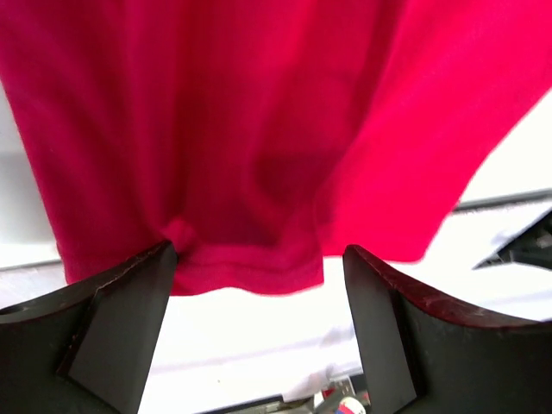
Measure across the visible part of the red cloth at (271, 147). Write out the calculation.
True span ~ 17.5 cm
Endpoints: (25, 147), (493, 147)
Span in the image = 493 - 25 = 468 px
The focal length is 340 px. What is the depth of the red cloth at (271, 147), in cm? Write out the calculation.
Depth = focal length * true span / span in the image = 340 * 17.5 / 468 = 12.7 cm
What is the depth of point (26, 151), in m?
0.102
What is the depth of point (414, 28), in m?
0.100
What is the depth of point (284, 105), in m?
0.111
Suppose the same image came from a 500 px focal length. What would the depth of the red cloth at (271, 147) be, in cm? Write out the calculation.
Depth = focal length * true span / span in the image = 500 * 17.5 / 468 = 18.7 cm
